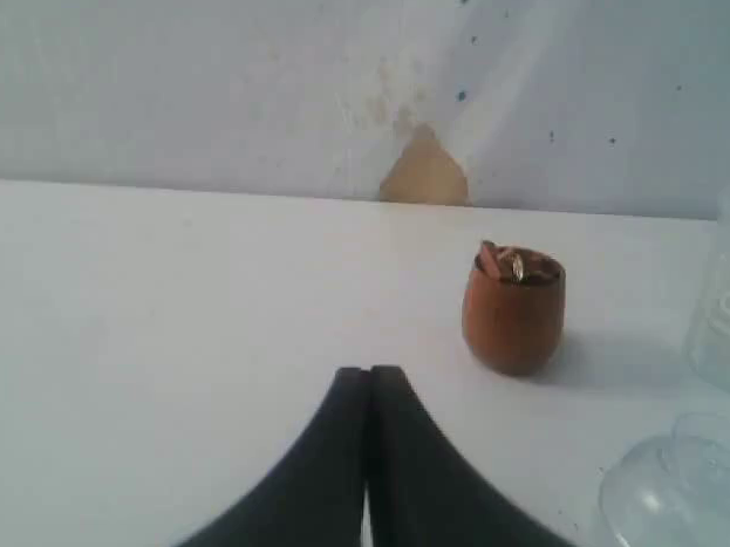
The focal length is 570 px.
- deeper object, pixel (400, 341) vs pixel (326, 236): pixel (326, 236)
- deeper object, pixel (347, 293) vs pixel (564, 210): pixel (564, 210)
- deeper object, pixel (15, 185) vs pixel (363, 460): pixel (15, 185)
- sensor-to-pixel (427, 494) distance (millimeters): 73
- direct distance pixel (363, 460)–pixel (326, 236) (millimeters): 567
